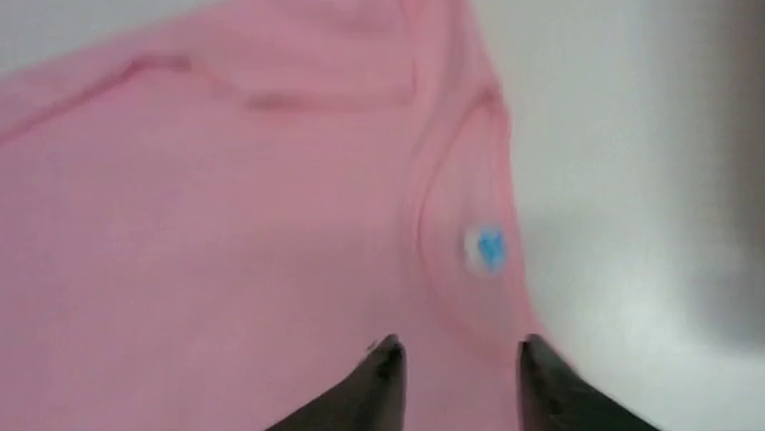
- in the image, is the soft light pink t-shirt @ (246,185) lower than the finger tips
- No.
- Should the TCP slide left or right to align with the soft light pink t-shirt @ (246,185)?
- Hmm, left.
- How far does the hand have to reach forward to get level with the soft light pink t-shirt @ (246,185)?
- Roughly 196 mm ahead of the tips.
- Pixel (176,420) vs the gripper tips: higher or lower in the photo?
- In the photo, pixel (176,420) appears lower than the gripper tips.
